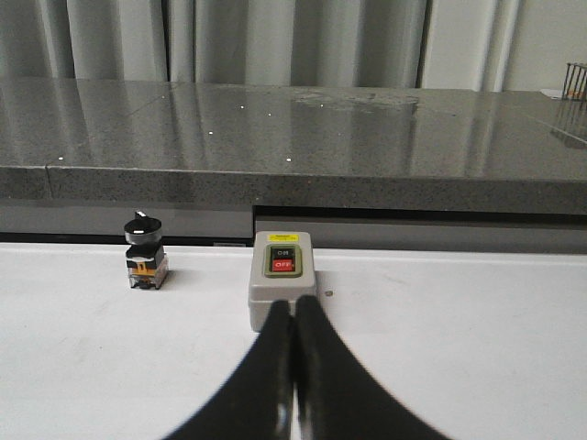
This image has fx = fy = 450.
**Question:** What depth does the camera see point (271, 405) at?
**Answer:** Approx. 6.9 cm.

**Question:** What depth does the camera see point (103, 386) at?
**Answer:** Approx. 33.0 cm.

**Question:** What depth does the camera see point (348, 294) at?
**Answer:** Approx. 44.0 cm.

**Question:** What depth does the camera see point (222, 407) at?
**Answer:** Approx. 6.9 cm.

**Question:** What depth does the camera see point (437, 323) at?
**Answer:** Approx. 40.0 cm.

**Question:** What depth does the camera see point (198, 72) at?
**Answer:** Approx. 108.7 cm.

